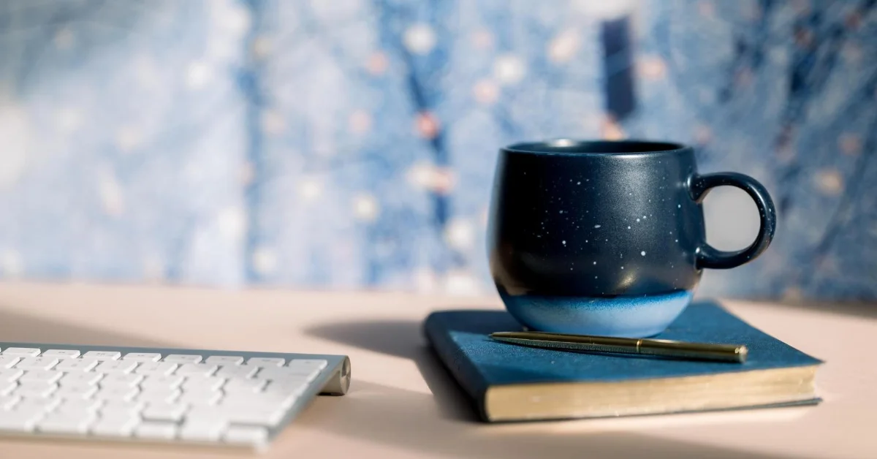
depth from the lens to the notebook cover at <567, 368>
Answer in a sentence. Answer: The range from the camera to the notebook cover at <567, 368> is 22.6 in.
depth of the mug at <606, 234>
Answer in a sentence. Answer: The range from the camera to the mug at <606, 234> is 23.7 in.
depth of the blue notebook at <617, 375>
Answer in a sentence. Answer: The range from the camera to the blue notebook at <617, 375> is 22.1 in.
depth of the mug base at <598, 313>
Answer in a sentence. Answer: The range from the camera to the mug base at <598, 313> is 24.0 in.
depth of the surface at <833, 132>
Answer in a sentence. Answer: The range from the camera to the surface at <833, 132> is 31.8 in.
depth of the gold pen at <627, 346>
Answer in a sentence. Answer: The range from the camera to the gold pen at <627, 346> is 23.2 in.
